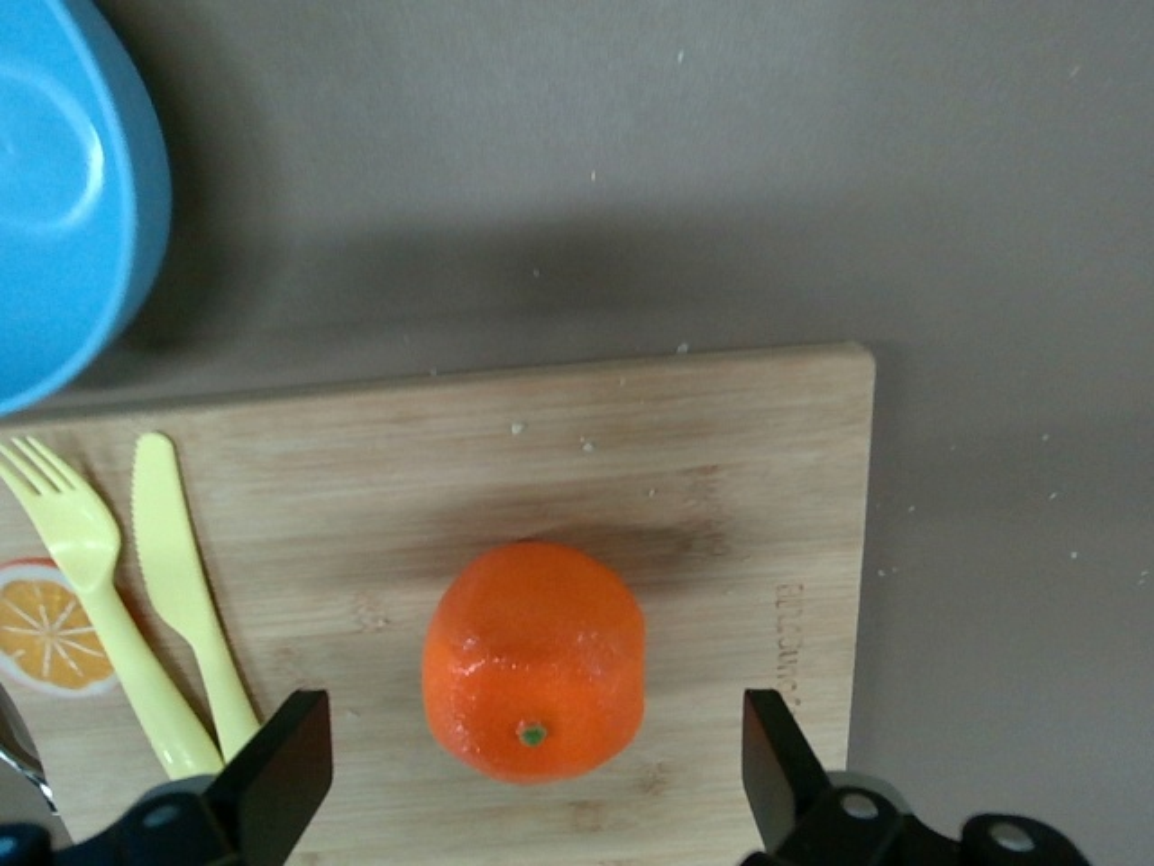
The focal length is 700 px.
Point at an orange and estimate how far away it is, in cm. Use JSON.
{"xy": [536, 657], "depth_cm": 19.6}
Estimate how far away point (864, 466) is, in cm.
23.4
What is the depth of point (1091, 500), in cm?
25.6
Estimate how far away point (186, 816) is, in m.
0.103
